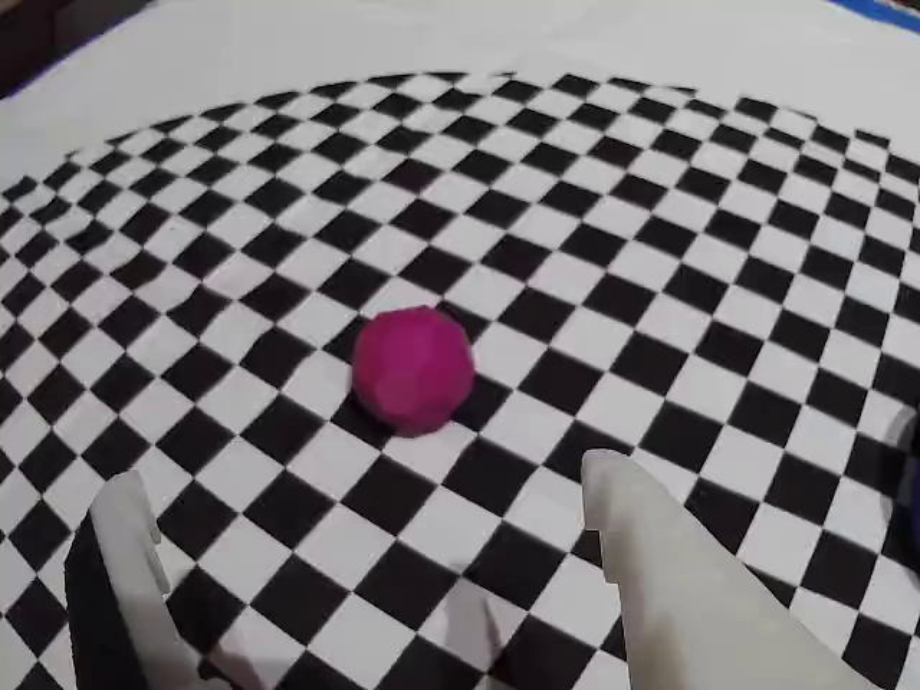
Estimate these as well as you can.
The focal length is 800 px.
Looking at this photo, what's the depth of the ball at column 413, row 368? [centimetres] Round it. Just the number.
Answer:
20
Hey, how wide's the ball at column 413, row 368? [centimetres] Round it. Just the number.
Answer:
3
